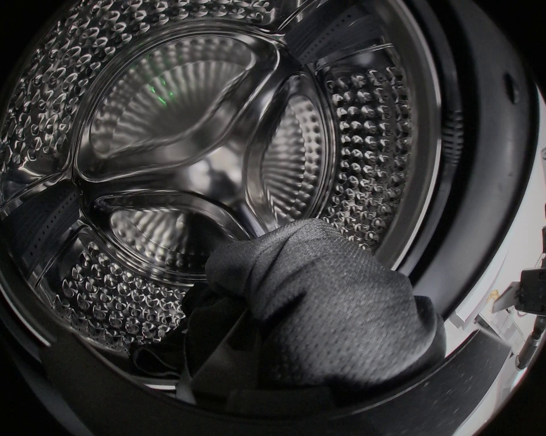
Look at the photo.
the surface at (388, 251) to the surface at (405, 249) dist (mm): 33
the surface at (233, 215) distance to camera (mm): 250
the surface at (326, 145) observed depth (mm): 291
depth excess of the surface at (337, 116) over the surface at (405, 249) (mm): 34
